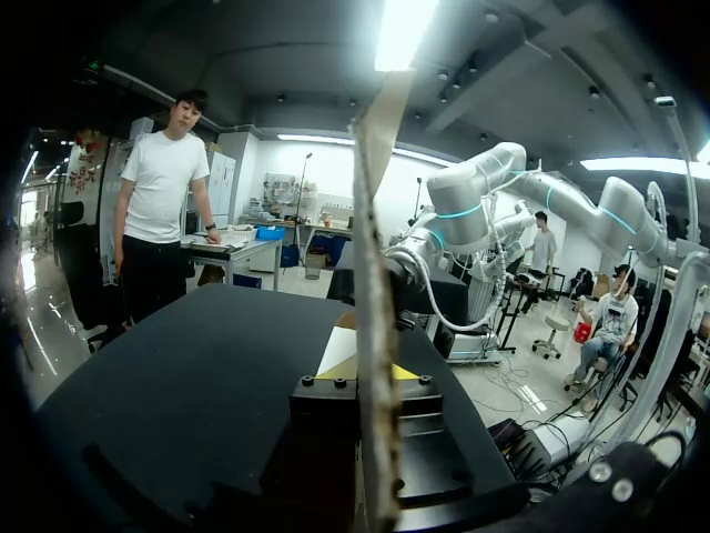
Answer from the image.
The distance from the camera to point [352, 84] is 2.9m.
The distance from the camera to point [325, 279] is 3.6m.
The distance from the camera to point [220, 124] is 3.1m.
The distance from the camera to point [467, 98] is 2.3m.
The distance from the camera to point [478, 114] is 3.1m.
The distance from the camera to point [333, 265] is 4.2m.
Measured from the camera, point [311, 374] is 0.4m away.
